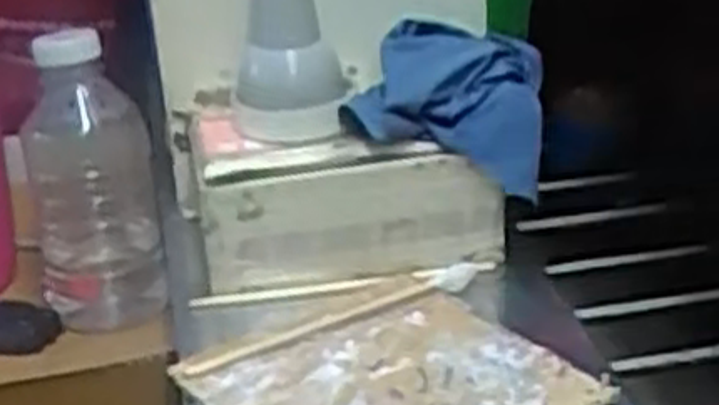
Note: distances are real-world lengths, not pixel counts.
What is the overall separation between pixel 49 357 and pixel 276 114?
0.27 metres

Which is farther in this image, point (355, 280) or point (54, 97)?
point (54, 97)

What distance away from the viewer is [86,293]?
92.9cm

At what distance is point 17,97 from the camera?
1.09 m

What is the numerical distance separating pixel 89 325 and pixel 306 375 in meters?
0.31

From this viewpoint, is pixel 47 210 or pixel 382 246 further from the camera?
pixel 47 210

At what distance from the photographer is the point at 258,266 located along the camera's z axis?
0.76m

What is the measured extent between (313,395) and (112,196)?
1.089 ft

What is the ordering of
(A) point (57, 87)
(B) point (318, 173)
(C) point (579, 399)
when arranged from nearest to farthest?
(C) point (579, 399), (B) point (318, 173), (A) point (57, 87)

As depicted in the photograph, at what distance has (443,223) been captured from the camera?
75.7 centimetres

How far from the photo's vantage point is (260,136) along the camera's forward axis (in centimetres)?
77.1

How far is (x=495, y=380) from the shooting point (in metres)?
0.66

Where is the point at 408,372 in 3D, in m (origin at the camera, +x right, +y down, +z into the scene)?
(0.027, 0.094, 0.673)

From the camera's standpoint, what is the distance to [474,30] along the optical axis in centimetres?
80.0

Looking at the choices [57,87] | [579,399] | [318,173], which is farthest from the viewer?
[57,87]

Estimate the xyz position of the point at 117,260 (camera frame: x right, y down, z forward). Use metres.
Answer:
(-0.189, 0.045, 0.938)

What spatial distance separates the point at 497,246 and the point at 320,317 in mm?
125

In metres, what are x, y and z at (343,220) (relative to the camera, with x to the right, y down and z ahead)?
(-0.010, 0.011, 0.758)

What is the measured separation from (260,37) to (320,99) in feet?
0.25

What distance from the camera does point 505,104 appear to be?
779mm

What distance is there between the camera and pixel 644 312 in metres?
0.83

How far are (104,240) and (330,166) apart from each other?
0.27 meters

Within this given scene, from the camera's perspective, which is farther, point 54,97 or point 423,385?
point 54,97
